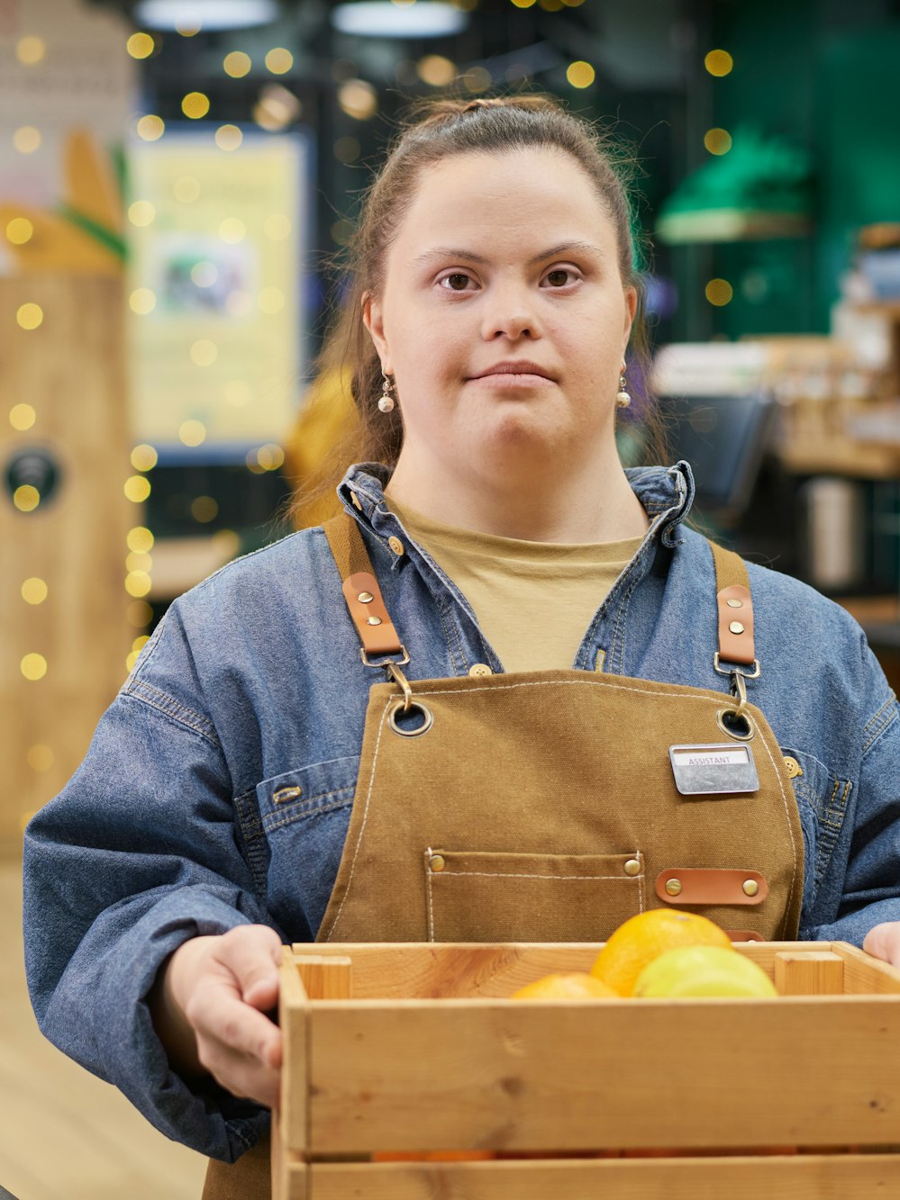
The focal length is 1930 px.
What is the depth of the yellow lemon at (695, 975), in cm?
110.6
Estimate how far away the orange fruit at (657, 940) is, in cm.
119.7
